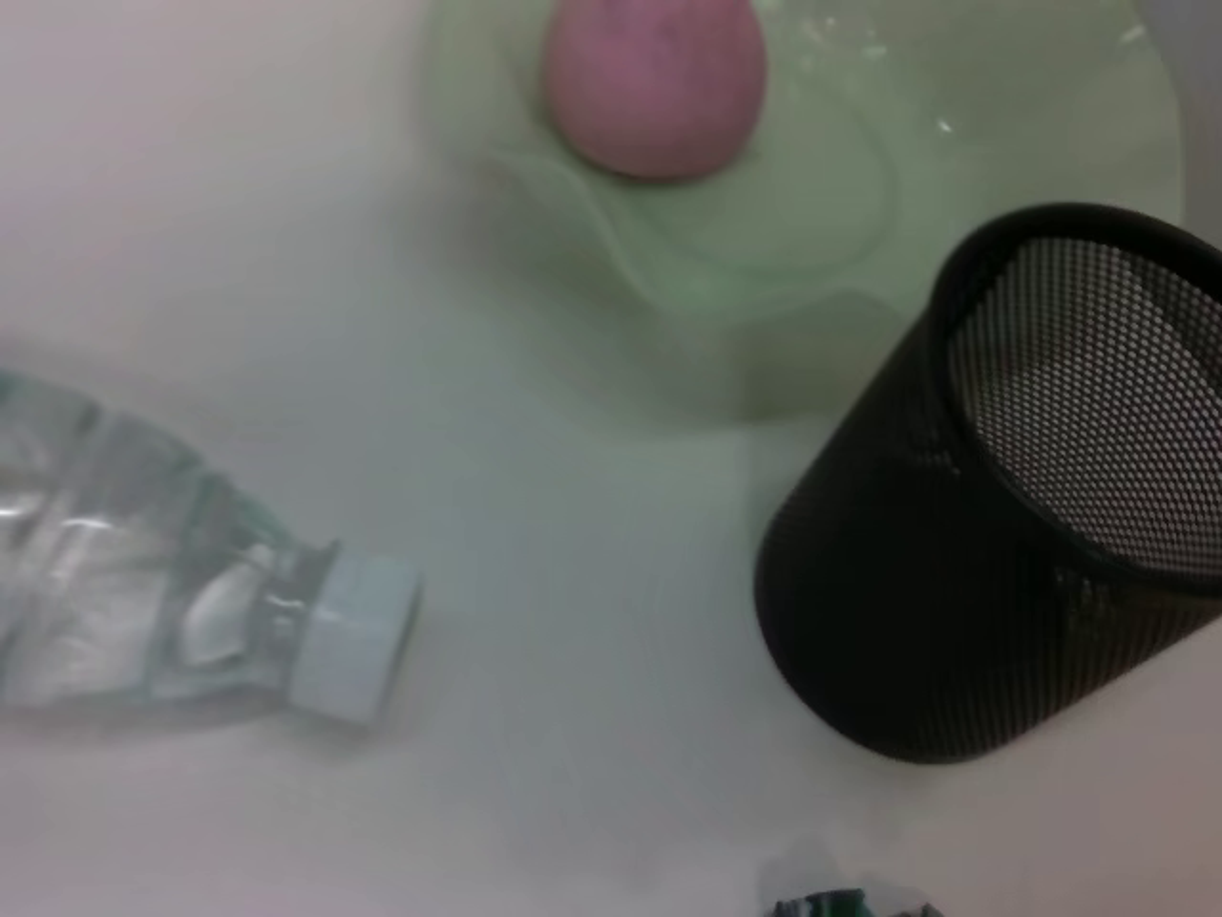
How long is the white cap from one end to the other (centimeters)?
That's around 3 centimeters.
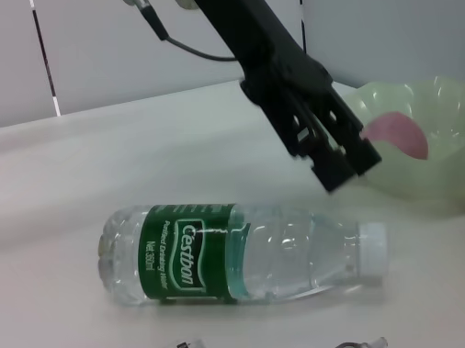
How long is the bottle near 225,252 from one end to the other (centimeters)?
That's around 18 centimeters.
